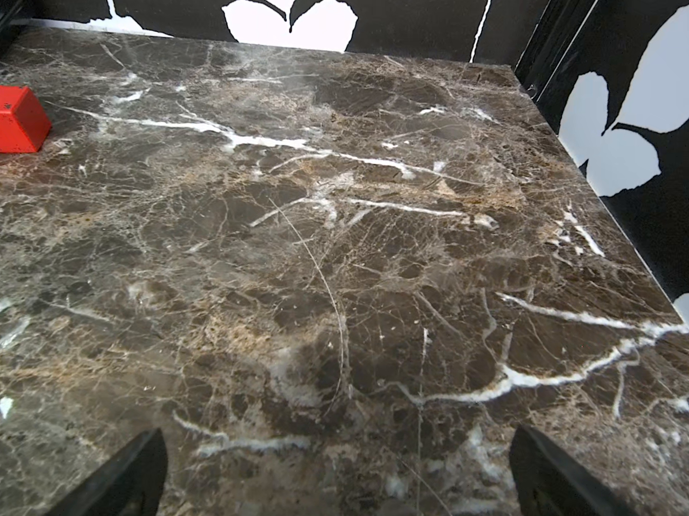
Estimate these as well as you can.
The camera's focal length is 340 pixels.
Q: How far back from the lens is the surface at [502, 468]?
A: That's 0.160 m.
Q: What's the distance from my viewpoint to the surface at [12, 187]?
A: Somewhere near 0.205 m.
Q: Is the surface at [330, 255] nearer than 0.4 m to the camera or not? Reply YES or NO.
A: YES
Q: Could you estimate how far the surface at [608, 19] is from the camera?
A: It's roughly 0.345 m from the lens.
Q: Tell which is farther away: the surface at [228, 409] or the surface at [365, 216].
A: That would be the surface at [365, 216].
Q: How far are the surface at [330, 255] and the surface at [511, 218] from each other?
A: It's about 0.138 m.
